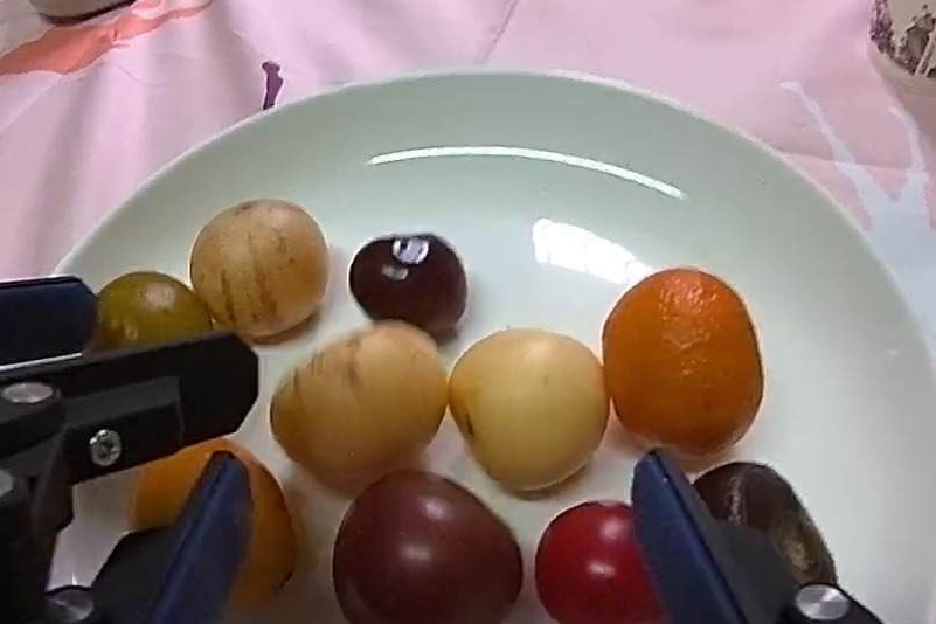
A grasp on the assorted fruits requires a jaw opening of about 3.5 cm.
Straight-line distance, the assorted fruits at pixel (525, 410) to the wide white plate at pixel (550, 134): 11.6 cm.
